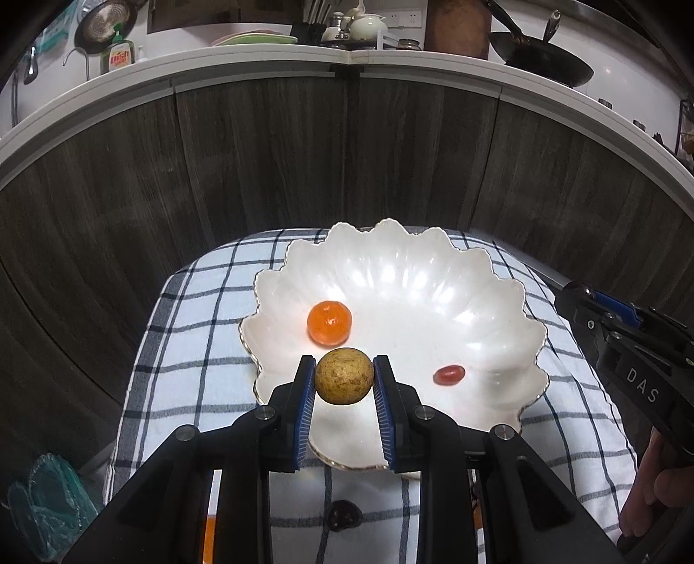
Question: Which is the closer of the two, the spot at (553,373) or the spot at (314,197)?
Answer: The spot at (553,373).

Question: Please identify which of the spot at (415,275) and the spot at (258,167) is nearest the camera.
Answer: The spot at (415,275).

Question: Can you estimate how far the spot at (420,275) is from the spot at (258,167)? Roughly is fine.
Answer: 41 cm.

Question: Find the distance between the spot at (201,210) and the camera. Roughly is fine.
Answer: 45 cm.

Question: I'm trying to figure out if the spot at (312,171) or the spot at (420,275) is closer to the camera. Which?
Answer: The spot at (420,275).

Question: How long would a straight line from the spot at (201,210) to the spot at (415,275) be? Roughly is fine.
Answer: 41 cm.

